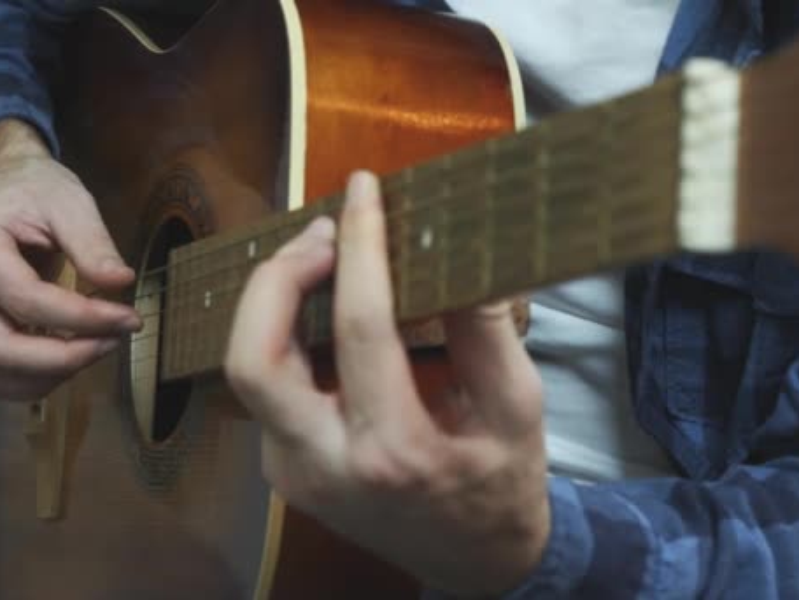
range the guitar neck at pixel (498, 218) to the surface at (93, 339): 0.5 m
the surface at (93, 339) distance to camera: 1.5 m
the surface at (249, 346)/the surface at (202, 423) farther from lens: The surface at (202, 423)
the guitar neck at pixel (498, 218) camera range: 1.0 m
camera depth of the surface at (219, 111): 1.5 m
